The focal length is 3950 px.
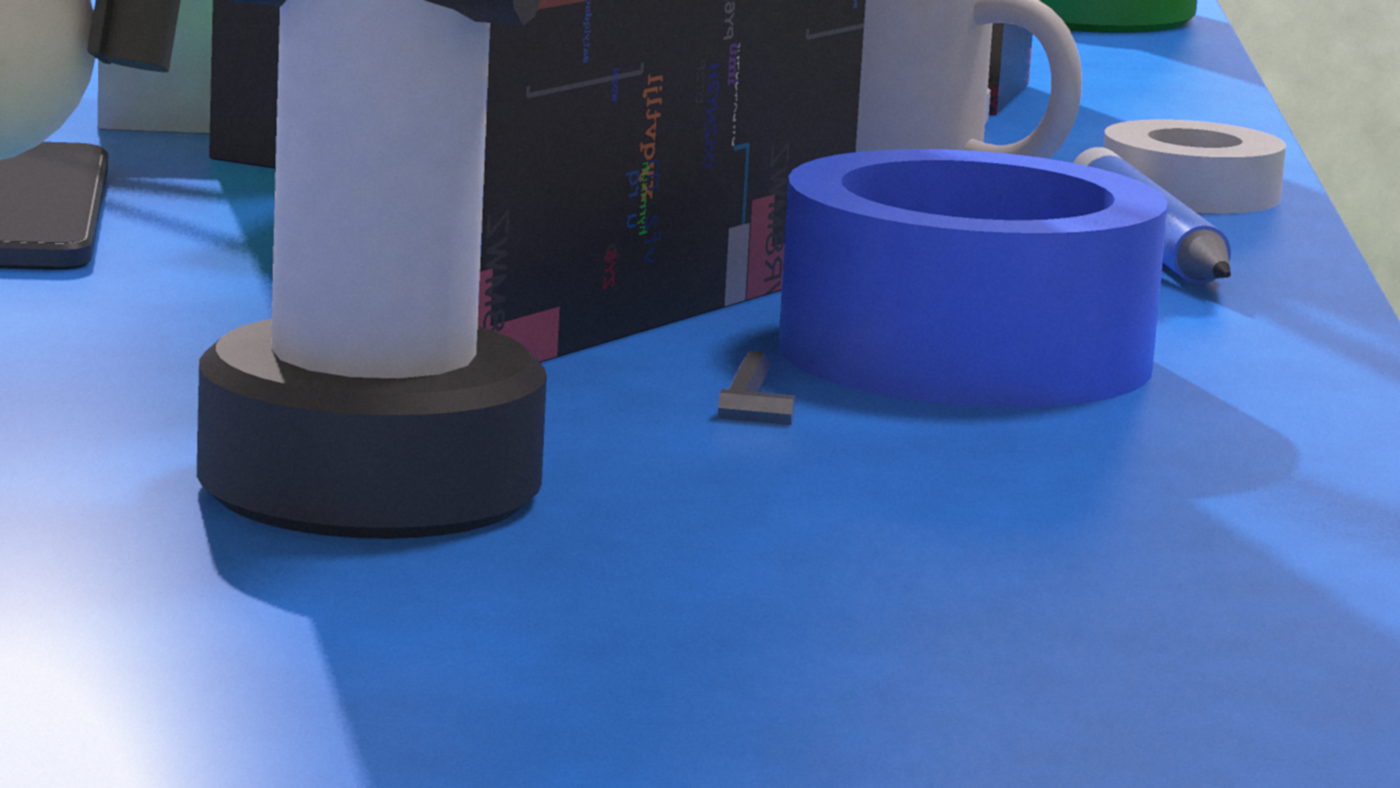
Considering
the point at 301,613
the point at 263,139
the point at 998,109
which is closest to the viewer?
the point at 301,613

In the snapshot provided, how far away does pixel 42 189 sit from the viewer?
1210mm

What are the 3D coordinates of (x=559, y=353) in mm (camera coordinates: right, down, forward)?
(-38, -11, 1082)

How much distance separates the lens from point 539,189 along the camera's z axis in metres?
1.059

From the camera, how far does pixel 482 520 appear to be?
0.924 meters

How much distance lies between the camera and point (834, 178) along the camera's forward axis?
43.27 inches

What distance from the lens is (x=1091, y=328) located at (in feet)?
3.483

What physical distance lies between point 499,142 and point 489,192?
1.3cm

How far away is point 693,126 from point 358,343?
221mm

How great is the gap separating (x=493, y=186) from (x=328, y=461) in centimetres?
15.5

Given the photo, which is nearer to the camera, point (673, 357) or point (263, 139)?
point (673, 357)

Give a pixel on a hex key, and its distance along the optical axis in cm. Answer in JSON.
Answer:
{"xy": [751, 400], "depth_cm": 102.9}

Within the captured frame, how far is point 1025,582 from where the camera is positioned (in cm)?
91.1

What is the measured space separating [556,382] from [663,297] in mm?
71

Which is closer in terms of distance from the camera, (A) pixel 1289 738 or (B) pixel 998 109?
(A) pixel 1289 738

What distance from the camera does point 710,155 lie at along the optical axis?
1.124 metres

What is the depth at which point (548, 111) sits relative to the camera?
1.055 metres

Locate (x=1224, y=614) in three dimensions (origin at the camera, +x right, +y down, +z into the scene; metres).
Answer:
(0.119, 0.050, 0.897)
